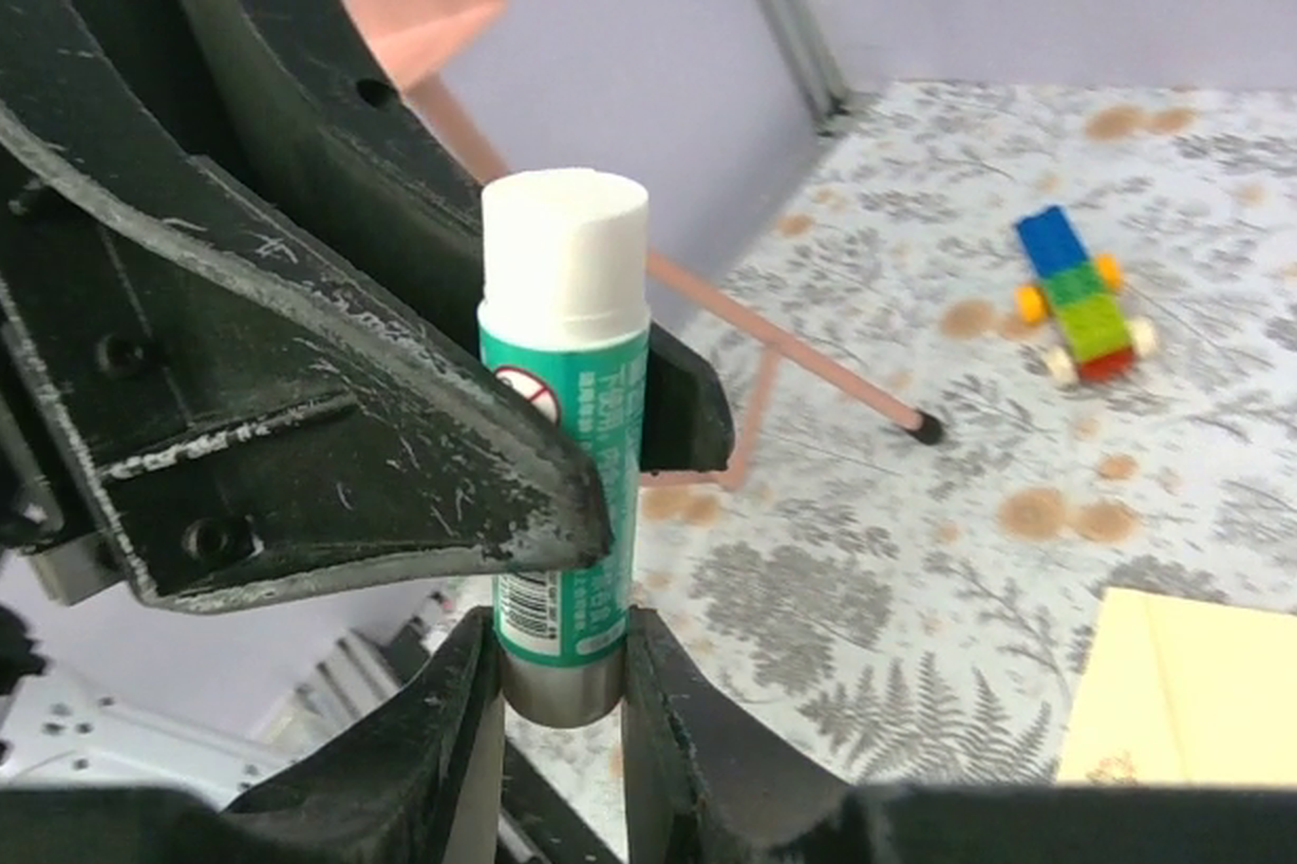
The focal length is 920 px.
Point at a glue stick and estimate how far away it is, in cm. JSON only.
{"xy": [567, 311], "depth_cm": 9.5}
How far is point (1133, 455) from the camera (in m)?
0.554
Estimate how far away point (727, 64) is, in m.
0.867
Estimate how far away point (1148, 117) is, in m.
0.688
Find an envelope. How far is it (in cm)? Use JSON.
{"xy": [1213, 685], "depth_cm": 46.4}
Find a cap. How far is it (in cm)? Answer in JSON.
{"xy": [567, 216], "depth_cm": 9.1}
